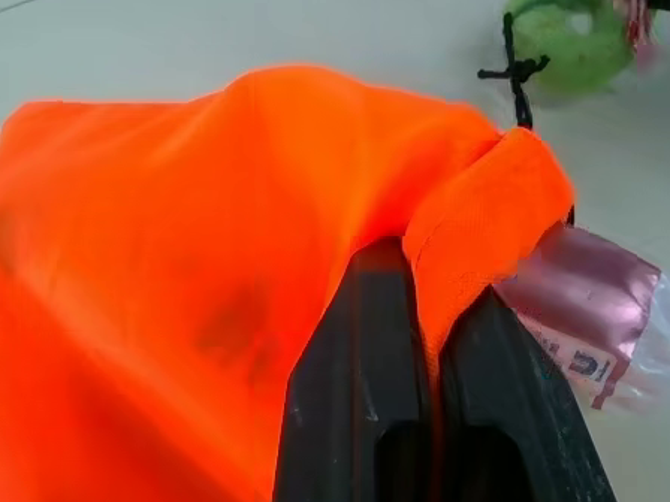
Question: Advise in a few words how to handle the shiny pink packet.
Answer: Grip gently by an edge; avoid tearing

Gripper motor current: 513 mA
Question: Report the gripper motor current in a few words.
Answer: 513 mA

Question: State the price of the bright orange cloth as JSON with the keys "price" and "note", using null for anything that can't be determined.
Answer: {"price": null, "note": "The price can't be told from the photo."}

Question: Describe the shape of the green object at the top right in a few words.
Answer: Rounded, with a small hole

Question: Distance, the spot near column 603, row 318 to the point at column 438, row 42? A rough figure will do.
Answer: 7 inches.

Question: Does the spot near column 603, row 318 sit beyond the 2 inches mark from the camera? (yes/no)
Answer: Yes.

